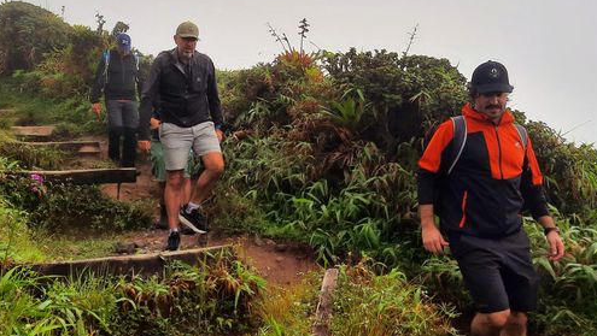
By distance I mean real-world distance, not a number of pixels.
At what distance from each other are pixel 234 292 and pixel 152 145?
10.8 ft

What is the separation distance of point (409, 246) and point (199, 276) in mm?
2419

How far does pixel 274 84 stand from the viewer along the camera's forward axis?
31.5 ft

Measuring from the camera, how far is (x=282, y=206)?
703cm

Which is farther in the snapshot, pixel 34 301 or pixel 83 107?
pixel 83 107

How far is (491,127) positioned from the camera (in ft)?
13.5

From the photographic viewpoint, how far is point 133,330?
4383 millimetres

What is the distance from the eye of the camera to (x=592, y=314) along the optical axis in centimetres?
474

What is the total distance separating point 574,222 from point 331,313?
11.7 feet

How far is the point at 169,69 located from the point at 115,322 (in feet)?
9.25

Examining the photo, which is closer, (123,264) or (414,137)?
(123,264)

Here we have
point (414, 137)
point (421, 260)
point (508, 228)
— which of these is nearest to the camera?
point (508, 228)

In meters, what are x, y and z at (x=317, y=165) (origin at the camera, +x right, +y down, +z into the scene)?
(0.25, -0.03, 7.29)

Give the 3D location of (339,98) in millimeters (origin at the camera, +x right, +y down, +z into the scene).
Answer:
(564, -968, 7883)

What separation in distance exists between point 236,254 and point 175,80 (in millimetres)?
2013

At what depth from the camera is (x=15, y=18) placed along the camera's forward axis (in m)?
16.9

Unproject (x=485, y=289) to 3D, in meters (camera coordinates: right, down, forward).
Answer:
(1.26, 0.82, 3.81)

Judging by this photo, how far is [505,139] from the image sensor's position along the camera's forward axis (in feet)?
13.5

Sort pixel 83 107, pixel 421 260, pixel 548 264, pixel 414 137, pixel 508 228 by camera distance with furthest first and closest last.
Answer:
pixel 83 107 > pixel 414 137 > pixel 421 260 > pixel 548 264 > pixel 508 228

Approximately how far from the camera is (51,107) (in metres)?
13.0

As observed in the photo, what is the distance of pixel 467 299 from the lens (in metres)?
5.29

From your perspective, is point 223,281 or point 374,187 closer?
point 223,281

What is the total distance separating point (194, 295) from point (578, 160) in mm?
4977
